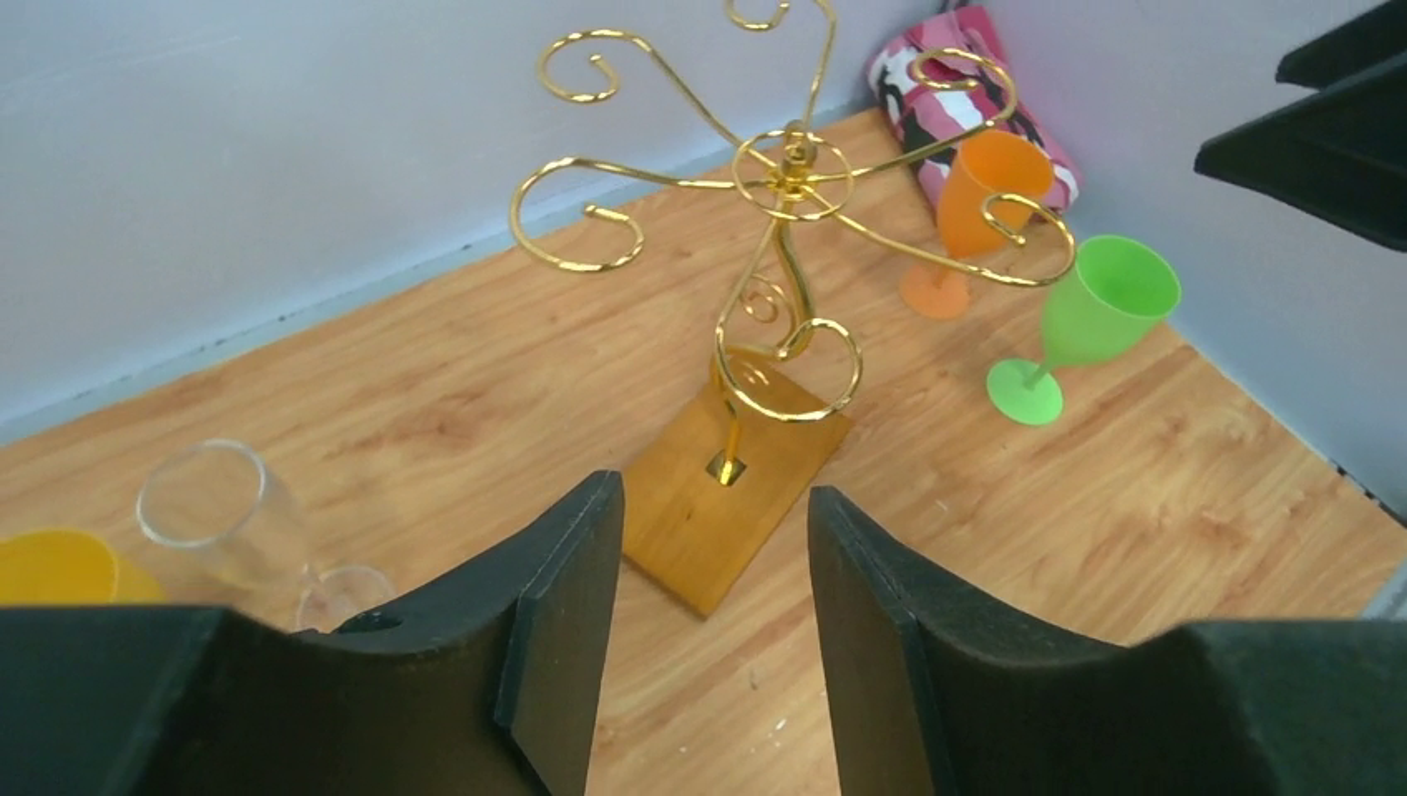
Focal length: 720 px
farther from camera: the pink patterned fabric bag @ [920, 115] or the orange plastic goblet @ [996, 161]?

The pink patterned fabric bag, it's more distant.

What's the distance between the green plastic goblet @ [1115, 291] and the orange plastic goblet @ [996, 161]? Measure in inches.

Around 5.9 inches.

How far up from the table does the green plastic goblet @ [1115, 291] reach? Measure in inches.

It stands 6.5 inches high.

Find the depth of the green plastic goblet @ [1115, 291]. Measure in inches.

Around 22.4 inches.

